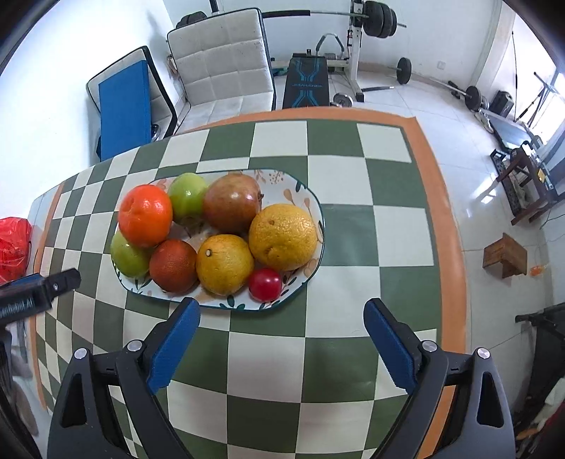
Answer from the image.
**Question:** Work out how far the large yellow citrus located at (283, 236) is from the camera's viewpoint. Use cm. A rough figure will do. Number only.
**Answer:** 17

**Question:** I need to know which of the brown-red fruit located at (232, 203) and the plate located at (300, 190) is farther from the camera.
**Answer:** plate

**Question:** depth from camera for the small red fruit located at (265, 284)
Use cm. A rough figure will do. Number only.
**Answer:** 19

